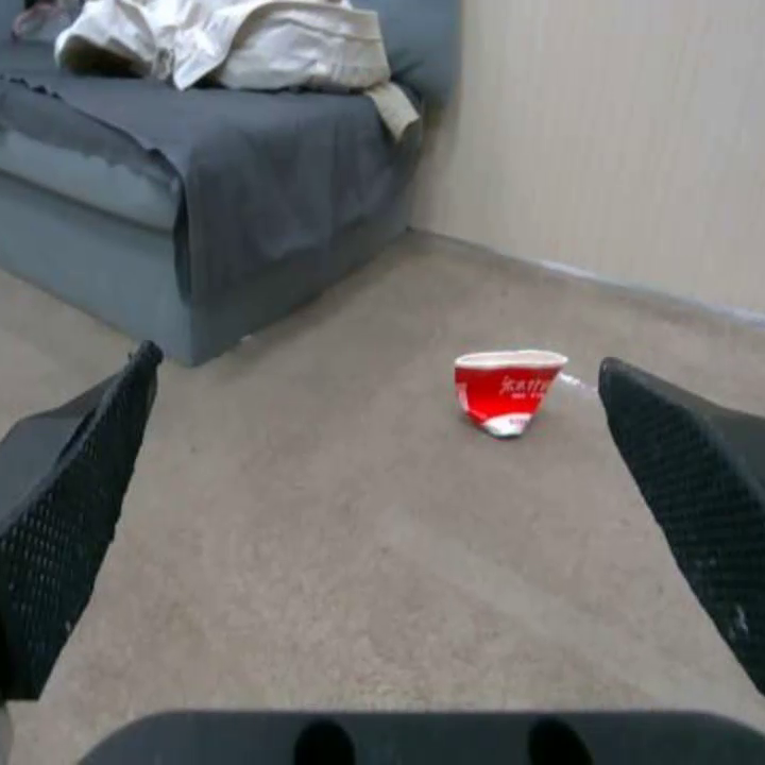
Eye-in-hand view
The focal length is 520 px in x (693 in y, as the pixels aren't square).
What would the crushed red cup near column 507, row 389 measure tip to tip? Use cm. 13.1
